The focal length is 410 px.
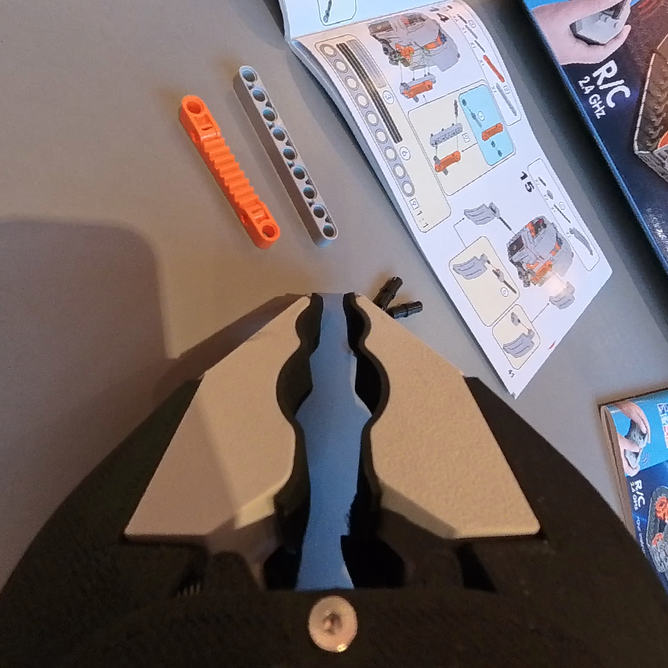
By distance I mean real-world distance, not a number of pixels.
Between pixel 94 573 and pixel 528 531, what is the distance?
0.064m

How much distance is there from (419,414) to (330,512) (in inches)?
2.94

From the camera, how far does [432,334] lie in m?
0.179

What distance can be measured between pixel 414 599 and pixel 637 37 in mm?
284

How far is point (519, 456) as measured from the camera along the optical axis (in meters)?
0.076

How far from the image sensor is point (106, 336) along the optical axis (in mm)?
123

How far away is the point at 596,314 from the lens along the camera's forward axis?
236 millimetres

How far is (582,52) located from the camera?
0.223 meters

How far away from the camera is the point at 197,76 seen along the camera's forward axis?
0.153 meters

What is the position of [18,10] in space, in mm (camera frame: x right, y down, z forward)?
(-97, -100, 130)

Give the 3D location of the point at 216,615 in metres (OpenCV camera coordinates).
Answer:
(-0.014, 0.035, 0.051)

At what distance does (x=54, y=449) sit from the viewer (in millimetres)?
112

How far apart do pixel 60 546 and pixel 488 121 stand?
0.807ft

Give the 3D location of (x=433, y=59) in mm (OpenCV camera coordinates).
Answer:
(49, -135, 203)

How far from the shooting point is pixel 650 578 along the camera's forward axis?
0.188 feet

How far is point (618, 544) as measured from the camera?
62 millimetres

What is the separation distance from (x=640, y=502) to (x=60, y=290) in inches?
10.88
